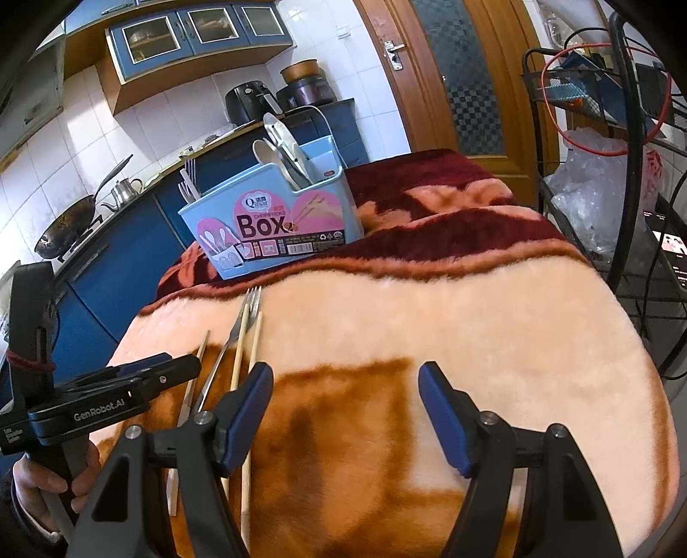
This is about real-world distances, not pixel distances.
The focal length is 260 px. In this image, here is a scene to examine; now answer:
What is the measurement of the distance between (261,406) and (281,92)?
1639 mm

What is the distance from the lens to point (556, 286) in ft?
0.44

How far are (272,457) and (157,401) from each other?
145 mm

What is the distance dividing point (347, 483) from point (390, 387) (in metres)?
0.05

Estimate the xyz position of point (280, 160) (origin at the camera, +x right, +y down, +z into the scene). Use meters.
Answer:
(-0.070, -0.150, 0.254)

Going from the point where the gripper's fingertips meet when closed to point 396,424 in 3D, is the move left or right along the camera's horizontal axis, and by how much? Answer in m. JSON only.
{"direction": "right", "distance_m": 0.024}

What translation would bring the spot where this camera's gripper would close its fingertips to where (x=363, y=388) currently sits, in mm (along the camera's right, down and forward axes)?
(9, 12, 8)

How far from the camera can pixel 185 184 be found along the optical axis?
263 millimetres

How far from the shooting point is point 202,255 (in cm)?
41.7

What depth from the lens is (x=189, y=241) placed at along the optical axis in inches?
29.36

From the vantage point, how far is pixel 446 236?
211 mm

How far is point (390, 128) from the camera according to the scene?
1.30 m

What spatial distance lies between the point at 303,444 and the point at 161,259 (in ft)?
2.65

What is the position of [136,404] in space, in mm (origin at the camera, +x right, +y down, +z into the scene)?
(-117, 60, 105)

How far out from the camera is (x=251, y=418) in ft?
0.28

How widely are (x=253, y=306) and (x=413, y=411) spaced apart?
0.17m

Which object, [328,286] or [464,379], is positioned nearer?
[464,379]

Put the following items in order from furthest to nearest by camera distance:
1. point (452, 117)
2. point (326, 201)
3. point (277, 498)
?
point (452, 117)
point (326, 201)
point (277, 498)

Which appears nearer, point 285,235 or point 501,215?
point 501,215

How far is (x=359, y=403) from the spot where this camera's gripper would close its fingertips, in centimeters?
2.0

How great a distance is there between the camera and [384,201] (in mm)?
315

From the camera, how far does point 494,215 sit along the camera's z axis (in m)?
0.21

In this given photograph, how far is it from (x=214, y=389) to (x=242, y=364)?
3.0 centimetres

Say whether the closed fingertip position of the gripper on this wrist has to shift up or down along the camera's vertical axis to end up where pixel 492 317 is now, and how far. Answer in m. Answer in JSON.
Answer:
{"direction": "up", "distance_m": 0.025}

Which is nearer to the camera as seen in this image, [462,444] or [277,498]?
[462,444]

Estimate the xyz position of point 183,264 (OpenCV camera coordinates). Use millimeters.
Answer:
(-305, -64, 432)

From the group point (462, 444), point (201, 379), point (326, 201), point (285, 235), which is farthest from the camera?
point (285, 235)
